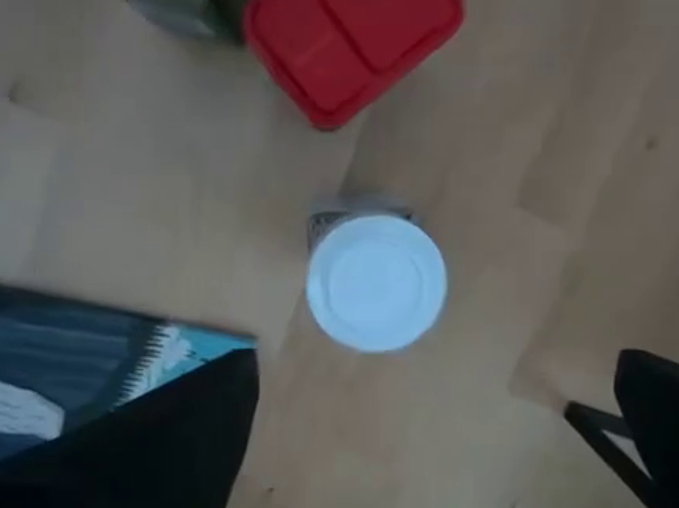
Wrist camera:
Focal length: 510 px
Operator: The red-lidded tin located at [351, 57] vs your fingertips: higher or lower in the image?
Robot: higher
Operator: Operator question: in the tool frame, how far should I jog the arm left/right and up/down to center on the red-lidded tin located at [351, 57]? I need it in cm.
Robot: left: 2.3 cm, up: 6.7 cm
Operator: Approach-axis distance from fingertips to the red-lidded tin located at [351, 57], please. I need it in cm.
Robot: 8.3 cm
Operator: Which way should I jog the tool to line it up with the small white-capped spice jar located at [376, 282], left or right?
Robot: left
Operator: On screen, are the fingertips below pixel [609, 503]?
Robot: no
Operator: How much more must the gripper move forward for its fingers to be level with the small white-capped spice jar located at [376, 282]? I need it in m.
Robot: 0.052 m
